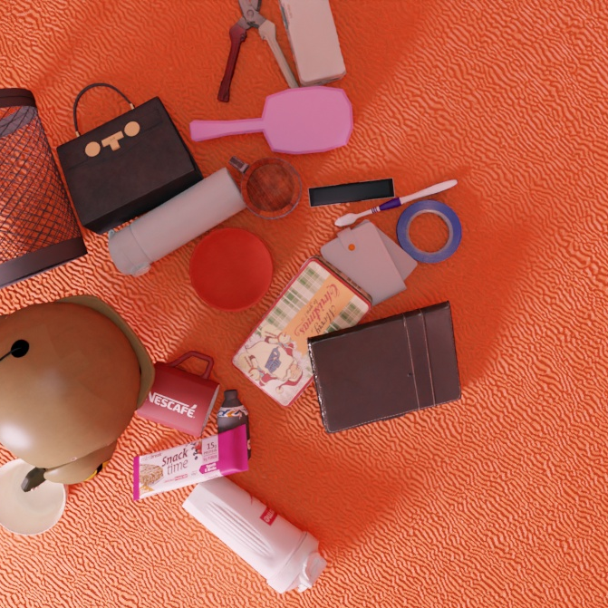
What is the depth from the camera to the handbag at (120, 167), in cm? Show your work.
Edges: (84, 87), (148, 211)
True span across the line of sight ≈ 20.1 cm
Span in pixels = sqrt((148 - 84)^2 + (211 - 87)^2) = 140 px
Focal length ≈ 830 px
Distance = focal length * true span / span in pixels = 830 * 20.1 / 140 = 119.2 cm
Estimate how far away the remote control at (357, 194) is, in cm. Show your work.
Edges: (309, 198), (394, 187)
True span across the line of sight ≈ 12.4 cm
Span in pixels = sqrt((394 - 309)^2 + (198 - 187)^2) = 86 px
Distance = focal length * true span / span in pixels = 830 * 12.4 / 86 = 119.7 cm
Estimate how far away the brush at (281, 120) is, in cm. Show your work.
Edges: (189, 128), (353, 117)
True span across the line of sight ≈ 23.3 cm
Span in pixels = sqrt((353 - 189)^2 + (128 - 117)^2) = 164 px
Distance = focal length * true span / span in pixels = 830 * 23.3 / 164 = 117.9 cm
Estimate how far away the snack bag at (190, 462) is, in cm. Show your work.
Edges: (133, 477), (248, 446)
True span across the line of sight ≈ 17.3 cm
Span in pixels = sqrt((248 - 133)^2 + (477 - 446)^2) = 119 px
Distance = focal length * true span / span in pixels = 830 * 17.3 / 119 = 120.7 cm
